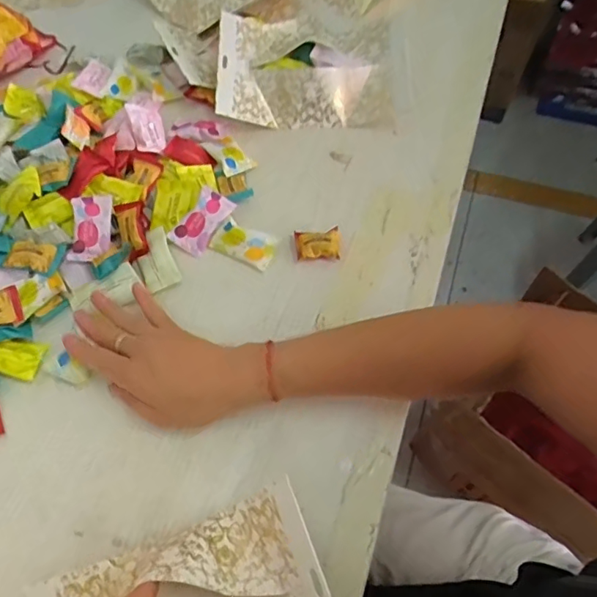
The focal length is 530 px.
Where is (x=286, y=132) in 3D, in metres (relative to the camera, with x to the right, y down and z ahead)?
(-0.014, -0.189, 0.596)

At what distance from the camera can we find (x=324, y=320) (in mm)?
473

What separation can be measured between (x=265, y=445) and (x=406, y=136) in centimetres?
36.4

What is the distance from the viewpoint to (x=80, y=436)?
42.3cm

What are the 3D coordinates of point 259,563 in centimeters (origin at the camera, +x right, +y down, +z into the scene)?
(-2.6, 17.5, 35.0)

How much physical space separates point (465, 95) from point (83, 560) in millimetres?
603

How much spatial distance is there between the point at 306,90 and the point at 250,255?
0.688 ft

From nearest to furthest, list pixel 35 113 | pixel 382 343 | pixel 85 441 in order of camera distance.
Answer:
pixel 382 343 → pixel 85 441 → pixel 35 113

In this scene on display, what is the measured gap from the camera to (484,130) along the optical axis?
1699 mm

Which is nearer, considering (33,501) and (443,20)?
(33,501)

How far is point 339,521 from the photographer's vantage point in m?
0.391

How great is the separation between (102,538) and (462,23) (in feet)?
2.370

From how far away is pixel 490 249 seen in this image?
4.822 feet

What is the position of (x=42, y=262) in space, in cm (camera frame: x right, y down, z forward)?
(-23.3, -3.3, 47.1)

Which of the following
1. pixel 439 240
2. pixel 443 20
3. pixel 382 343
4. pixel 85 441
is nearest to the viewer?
pixel 382 343

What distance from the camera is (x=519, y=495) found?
33.35 inches

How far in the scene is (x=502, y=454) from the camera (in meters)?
0.828

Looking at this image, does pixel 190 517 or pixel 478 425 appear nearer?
pixel 190 517

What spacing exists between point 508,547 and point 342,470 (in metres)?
0.262

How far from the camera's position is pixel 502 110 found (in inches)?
69.87

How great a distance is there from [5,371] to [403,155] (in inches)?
17.44

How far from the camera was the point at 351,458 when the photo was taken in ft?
1.345
